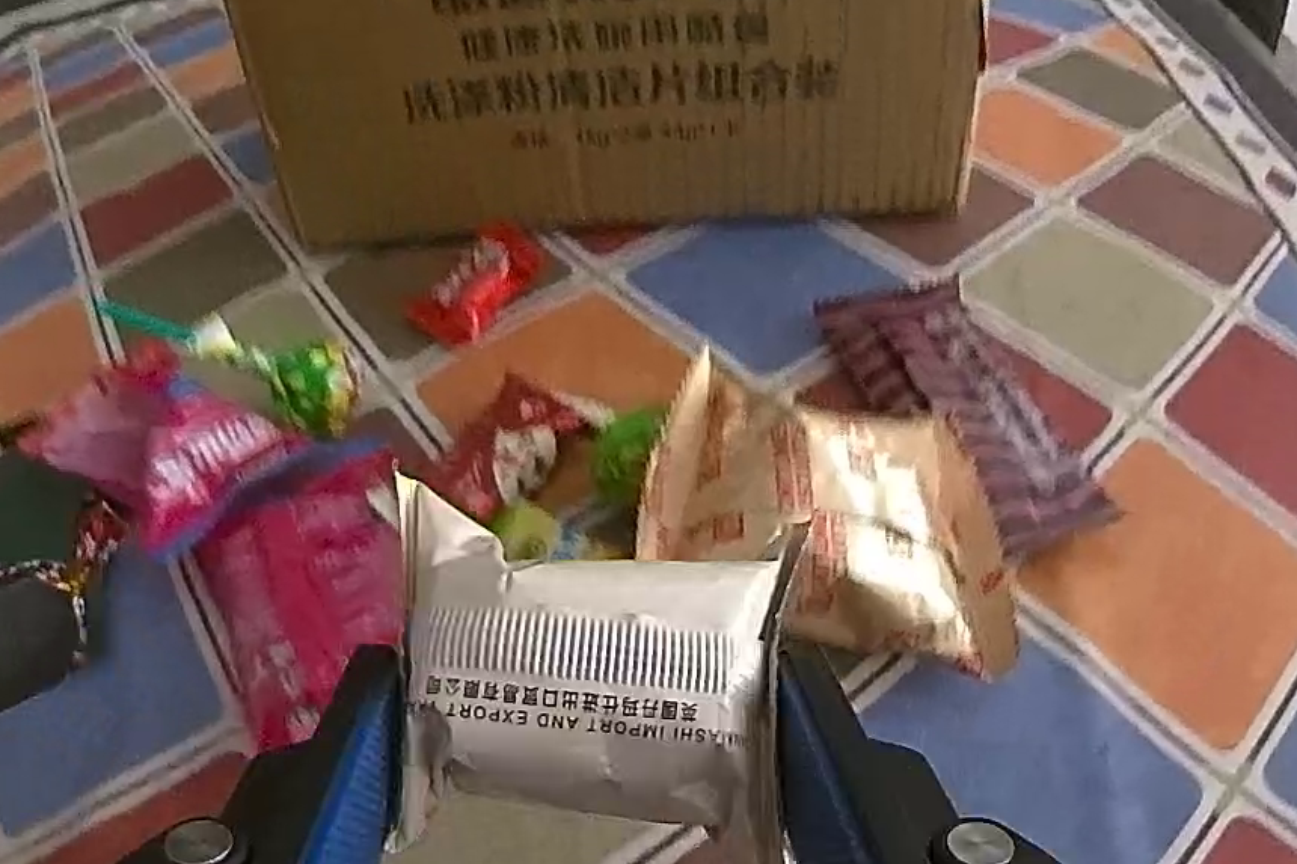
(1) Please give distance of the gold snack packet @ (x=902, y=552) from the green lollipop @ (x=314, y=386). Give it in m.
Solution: Approximately 0.152 meters
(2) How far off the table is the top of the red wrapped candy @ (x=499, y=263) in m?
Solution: Approximately 0.016 meters
